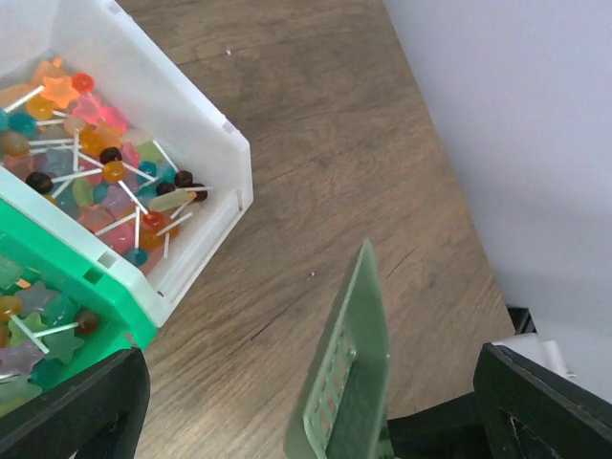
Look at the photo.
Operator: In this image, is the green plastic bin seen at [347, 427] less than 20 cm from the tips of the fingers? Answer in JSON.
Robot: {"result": true}
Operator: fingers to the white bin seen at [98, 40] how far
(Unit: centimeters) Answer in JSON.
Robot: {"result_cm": 23.5}
